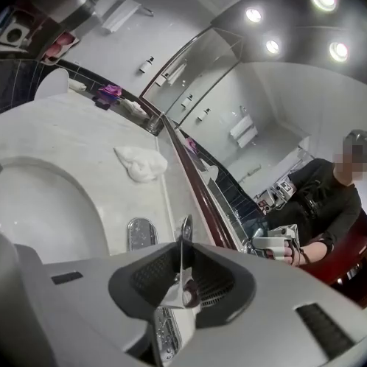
Check: the spot at pixel <248, 105> nearer than 300 cm to camera? Yes or no?
Answer: Yes.
Find which of the spot at pixel <176, 125> and the spot at pixel <153, 253> lies farther from the camera.
Answer: The spot at pixel <176, 125>.
Please report the distance between the lens and the spot at pixel <161, 211>. A rough figure will do.
Answer: About 30 cm.
Looking at this photo, what's the depth of the spot at pixel <216, 106>? A rough figure will do.
Answer: About 112 cm.
